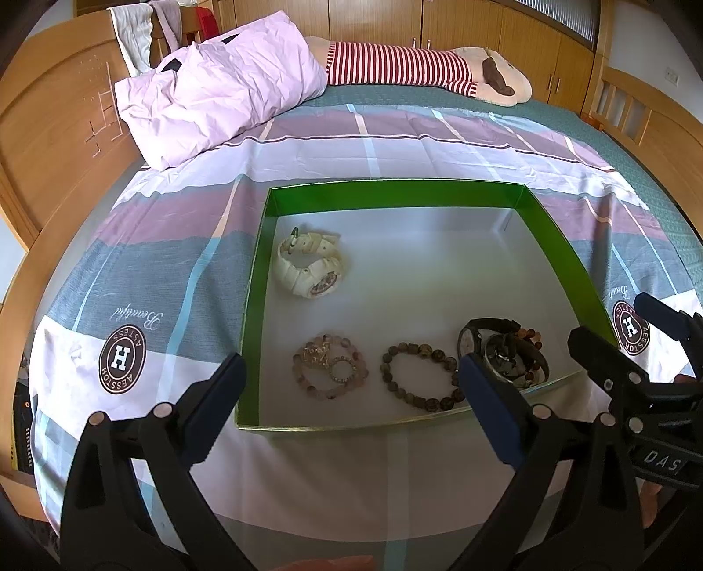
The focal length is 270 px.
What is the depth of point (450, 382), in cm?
19.8
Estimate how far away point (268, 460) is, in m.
0.162
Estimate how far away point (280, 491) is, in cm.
14.8
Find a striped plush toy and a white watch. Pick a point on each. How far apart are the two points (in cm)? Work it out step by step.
Striped plush toy: at (472, 72), depth ~ 68.5 cm
White watch: at (316, 280), depth ~ 21.8 cm
Offset across the image ~ 87.9 cm
Depth offset = 68.5 - 21.8 = 46.7 cm
Distance = sqrt(offset across the image**2 + depth offset**2) = sqrt(87.9**2 + 46.7**2) = 99.5 cm
